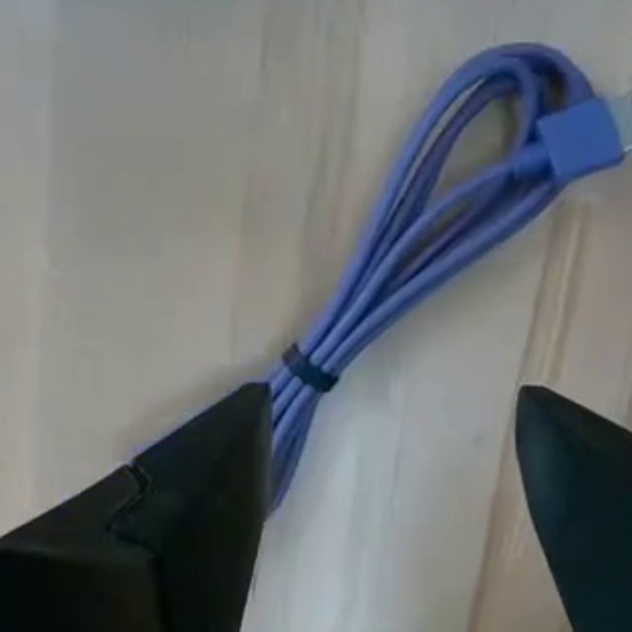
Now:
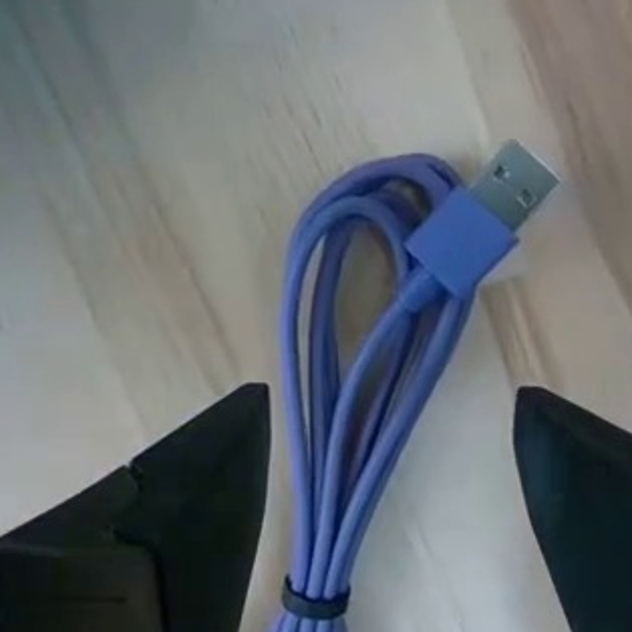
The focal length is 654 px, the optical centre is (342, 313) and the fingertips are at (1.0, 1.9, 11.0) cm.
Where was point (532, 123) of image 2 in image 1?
out of view
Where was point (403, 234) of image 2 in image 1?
[537, 113]
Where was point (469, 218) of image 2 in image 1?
[594, 124]
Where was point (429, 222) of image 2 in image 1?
[560, 114]
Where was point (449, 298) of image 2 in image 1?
[546, 180]
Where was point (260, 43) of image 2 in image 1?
out of view
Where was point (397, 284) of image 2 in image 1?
[511, 152]
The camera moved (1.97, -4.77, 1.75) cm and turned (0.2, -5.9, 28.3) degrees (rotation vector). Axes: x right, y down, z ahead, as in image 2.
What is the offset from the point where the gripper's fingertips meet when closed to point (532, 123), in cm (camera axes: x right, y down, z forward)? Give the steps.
Same point in image 1: out of view, so can't triangulate
Depth by eye ~ 13.0 cm
Right of the camera = (x - centre x) * depth / focal length = (532 - 342) * 13.0 / 654 = 3.8 cm
Down from the camera = (y - centre y) * depth / focal length = (123 - 313) * 13.0 / 654 = -3.8 cm
From the fingertips = (right, down, depth) - fingertips = (3.8, -3.8, 13.0) - (1.0, 1.9, 11.0) = (2.8, -5.7, 2.0) cm
Between the fingers? no
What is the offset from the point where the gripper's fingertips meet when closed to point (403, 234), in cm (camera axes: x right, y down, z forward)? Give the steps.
Same point in image 1: (537, 113)
Lens distortion: small
Without the rotation = (537, 113) rotated by (-0.2, 5.9, -28.3) degrees = (487, 23)
Disparity in y = 23 - 234 = -211 px
Pixels from centre = 23 - 313 = -290 px
Depth = (focal length * move down - pixels from centre * move ahead) / disparity = (654 * (-4.77) - (-290) * 1.75) / (-211) = (-3119.58 - (-507.5)) / (-211) = -2612.08 / (-211) = 12.4 cm
Right of the camera = (x - centre x) * depth / focal length = (403 - 342) * 12.4 / 654 = 1.2 cm
Down from the camera = (y - centre y) * depth / focal length = (234 - 313) * 12.4 / 654 = -1.5 cm
From the fingertips = (right, down, depth) - fingertips = (1.2, -1.5, 12.4) - (1.0, 1.9, 11.0) = (0.2, -3.4, 1.4) cm
Between the fingers? no
